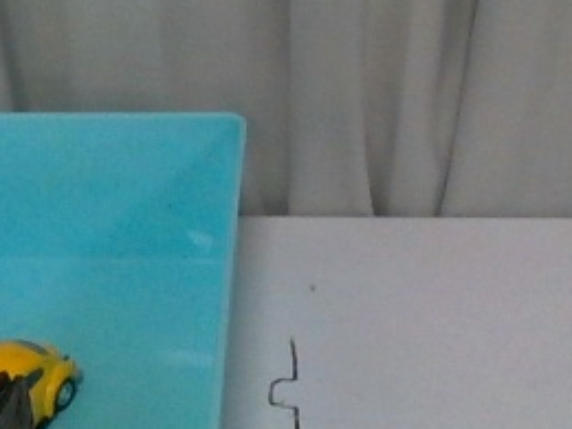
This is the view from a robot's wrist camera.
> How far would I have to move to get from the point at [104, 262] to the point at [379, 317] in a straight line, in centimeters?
17.7 cm.
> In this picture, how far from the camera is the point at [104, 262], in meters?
0.560 m.
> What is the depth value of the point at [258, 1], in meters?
0.525 m.
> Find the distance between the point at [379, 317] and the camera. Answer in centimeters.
52.2 cm.
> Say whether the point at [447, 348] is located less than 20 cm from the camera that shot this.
No.
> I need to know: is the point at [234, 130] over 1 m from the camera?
No.
